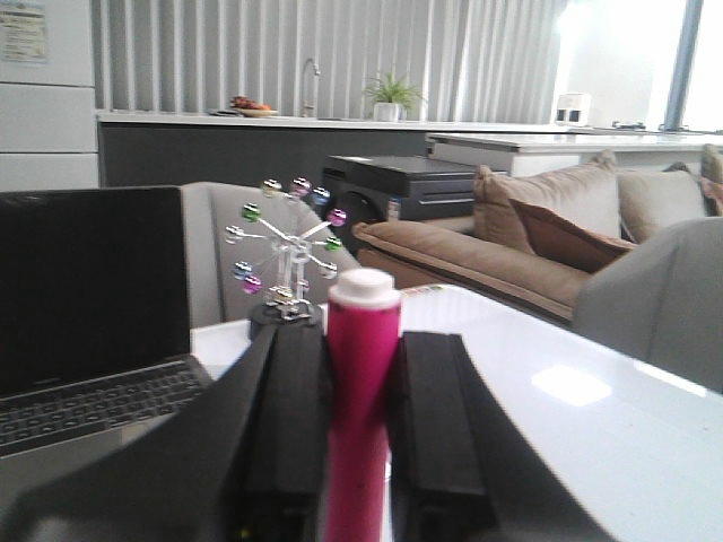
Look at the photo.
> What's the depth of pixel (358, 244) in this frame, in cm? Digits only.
177
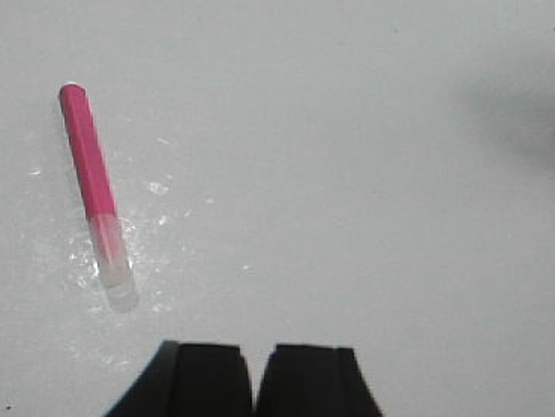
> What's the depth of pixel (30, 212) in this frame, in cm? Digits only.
39
